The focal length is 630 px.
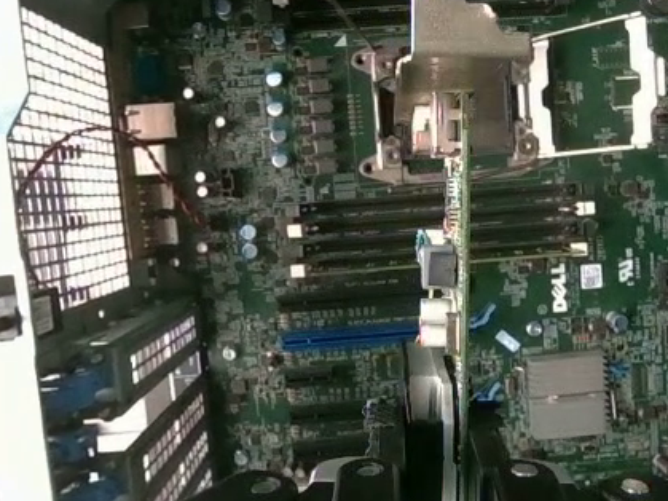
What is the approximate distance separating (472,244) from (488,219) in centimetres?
1.6

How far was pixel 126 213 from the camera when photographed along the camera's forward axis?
0.309 meters

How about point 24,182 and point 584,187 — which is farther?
point 584,187

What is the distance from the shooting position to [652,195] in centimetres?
32.0

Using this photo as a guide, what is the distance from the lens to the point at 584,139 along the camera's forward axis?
0.320 meters

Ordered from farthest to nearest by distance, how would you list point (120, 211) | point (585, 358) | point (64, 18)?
point (585, 358)
point (120, 211)
point (64, 18)

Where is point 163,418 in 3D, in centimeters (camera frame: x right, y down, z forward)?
(-7.4, 7.4, 28.4)

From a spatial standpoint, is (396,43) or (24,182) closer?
(24,182)

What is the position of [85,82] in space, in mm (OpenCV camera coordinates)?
(-106, -73, 280)

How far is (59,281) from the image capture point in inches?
9.69

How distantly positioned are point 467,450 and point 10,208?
0.147m

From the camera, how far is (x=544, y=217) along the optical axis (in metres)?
0.322

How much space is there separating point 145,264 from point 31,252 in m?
0.091

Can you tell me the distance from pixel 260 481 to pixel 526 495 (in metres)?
0.043

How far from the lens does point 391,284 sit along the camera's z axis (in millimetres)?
333

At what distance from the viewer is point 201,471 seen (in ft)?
1.069

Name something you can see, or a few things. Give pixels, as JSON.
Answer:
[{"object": "gpu", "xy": [447, 315]}]

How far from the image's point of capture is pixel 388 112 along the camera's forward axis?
32.4 cm
